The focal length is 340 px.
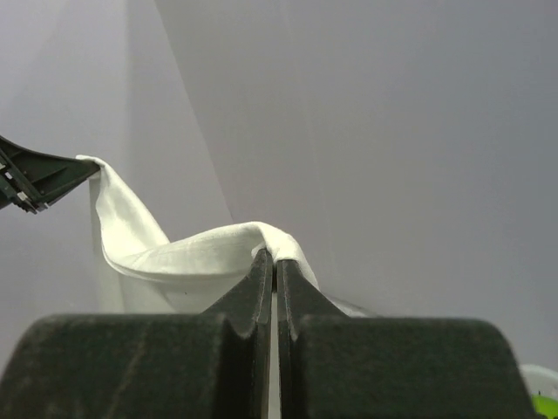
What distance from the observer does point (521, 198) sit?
512 millimetres

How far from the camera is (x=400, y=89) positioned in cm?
55.8

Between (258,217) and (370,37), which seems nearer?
(370,37)

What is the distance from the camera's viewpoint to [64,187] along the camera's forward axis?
424 mm

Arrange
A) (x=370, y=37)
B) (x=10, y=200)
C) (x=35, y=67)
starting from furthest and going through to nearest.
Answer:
(x=35, y=67)
(x=370, y=37)
(x=10, y=200)

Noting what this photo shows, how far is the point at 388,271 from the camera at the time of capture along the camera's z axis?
2.502 ft

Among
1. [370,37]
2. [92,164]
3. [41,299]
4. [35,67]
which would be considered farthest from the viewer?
[41,299]

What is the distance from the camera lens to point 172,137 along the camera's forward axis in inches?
36.21

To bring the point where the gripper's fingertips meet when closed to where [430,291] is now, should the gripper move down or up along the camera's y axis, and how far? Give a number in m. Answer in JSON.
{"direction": "down", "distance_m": 0.144}

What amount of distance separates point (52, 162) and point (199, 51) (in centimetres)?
54.6

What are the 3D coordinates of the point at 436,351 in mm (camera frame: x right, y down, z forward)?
(15, 13, 32)

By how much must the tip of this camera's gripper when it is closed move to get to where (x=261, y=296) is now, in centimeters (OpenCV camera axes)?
(-0.3, 0.3, -5.7)

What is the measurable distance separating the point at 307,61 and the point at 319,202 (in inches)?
12.18

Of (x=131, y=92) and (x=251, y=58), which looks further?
(x=131, y=92)

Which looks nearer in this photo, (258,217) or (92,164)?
(92,164)

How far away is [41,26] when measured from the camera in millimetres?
667

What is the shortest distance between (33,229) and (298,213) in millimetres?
597

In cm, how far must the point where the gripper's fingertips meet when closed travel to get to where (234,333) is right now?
10.9

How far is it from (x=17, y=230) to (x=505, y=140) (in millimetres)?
909

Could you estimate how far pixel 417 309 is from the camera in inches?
29.69

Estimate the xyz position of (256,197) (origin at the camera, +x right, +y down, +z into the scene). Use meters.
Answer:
(-0.064, -0.044, 0.969)

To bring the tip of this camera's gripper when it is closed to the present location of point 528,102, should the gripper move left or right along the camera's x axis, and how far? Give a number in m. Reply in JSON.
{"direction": "right", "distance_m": 0.334}

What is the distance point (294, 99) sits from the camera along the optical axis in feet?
2.358

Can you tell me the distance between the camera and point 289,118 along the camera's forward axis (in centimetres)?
74.9

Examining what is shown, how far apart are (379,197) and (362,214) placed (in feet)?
0.210

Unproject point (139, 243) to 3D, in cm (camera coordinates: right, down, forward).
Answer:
(-13.6, 3.0, 33.1)

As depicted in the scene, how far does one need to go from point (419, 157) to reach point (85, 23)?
0.736m
